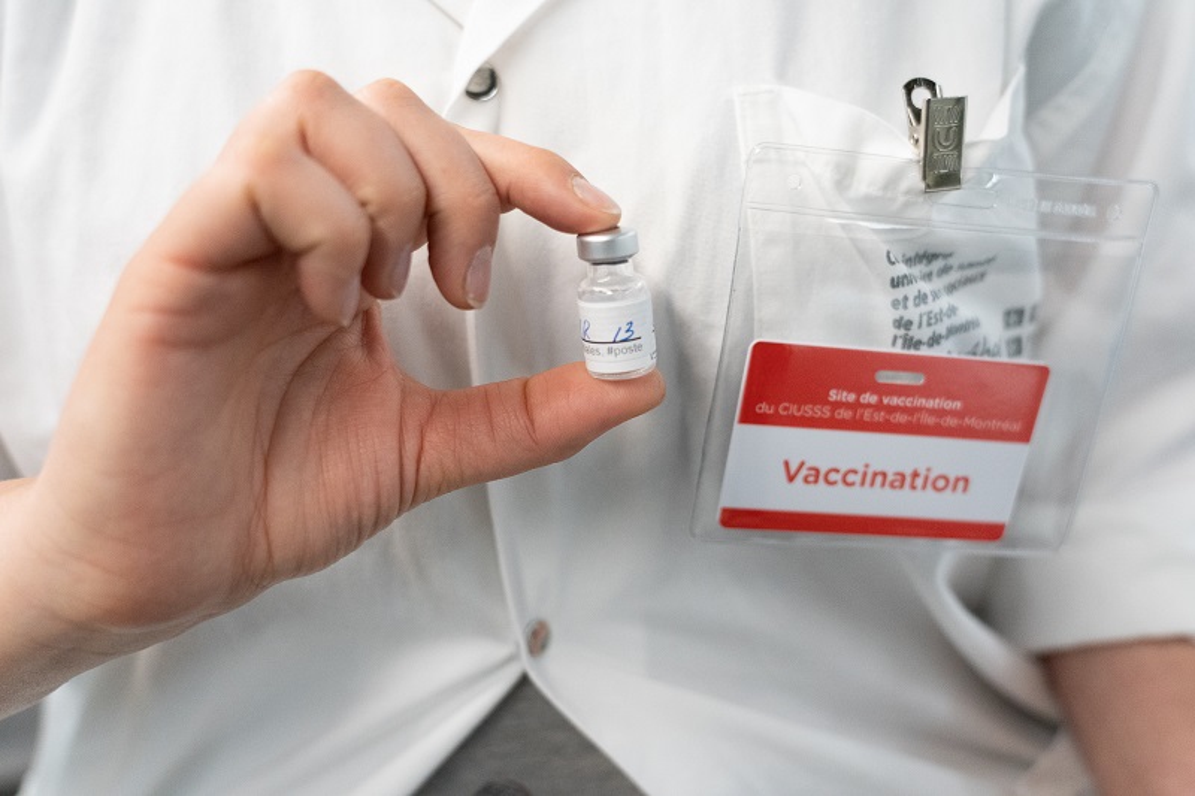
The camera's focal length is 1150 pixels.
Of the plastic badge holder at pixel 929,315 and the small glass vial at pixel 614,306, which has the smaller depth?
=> The small glass vial.
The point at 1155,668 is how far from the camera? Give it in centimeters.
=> Approx. 33.6 centimeters.
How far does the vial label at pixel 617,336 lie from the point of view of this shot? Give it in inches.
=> Approx. 11.0 inches.
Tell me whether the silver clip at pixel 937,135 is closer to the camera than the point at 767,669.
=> Yep.
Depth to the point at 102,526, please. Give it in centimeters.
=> Approx. 26.2 centimeters.
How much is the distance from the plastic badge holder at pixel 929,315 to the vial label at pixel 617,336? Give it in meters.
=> Approx. 0.098 meters.
